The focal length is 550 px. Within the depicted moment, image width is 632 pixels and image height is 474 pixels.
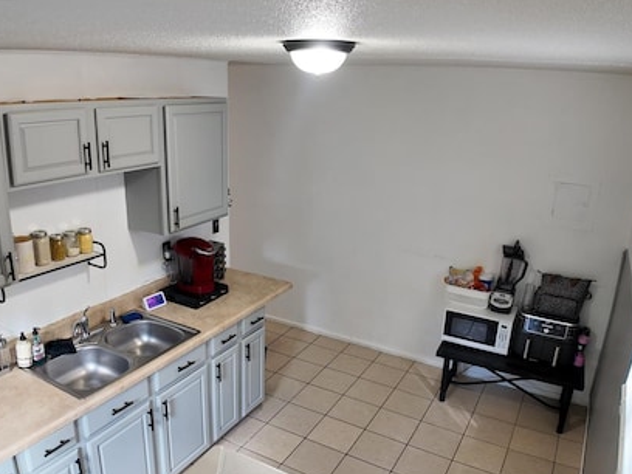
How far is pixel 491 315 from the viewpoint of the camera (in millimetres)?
4026

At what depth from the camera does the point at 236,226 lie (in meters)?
5.38

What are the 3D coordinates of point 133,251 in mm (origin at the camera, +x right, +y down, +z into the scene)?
(-1165, 94, 3447)

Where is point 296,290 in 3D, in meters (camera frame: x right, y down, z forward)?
(-0.19, 0.51, 5.24)

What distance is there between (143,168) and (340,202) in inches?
82.8

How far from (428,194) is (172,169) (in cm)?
209

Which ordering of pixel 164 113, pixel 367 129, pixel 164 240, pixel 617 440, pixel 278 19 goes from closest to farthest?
pixel 278 19 → pixel 617 440 → pixel 164 113 → pixel 164 240 → pixel 367 129

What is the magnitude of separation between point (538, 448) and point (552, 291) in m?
1.05

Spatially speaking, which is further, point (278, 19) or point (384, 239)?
point (384, 239)

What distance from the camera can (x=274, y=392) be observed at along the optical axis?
4.25m

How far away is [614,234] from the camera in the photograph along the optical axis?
12.6 feet

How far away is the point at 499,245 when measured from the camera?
4.21m

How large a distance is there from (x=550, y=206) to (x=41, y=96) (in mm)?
3319

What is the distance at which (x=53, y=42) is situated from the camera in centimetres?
169

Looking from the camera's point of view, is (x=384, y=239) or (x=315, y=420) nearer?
(x=315, y=420)

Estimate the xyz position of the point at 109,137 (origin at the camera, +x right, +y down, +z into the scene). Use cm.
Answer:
(-107, -51, 279)

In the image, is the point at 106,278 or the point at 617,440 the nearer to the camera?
the point at 617,440

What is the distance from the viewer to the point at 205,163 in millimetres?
3451

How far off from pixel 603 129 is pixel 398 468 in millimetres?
2555

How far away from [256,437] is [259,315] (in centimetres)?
84

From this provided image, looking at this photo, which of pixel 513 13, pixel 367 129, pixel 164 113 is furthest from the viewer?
pixel 367 129

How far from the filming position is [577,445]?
3.80 meters

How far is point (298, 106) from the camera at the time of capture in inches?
186
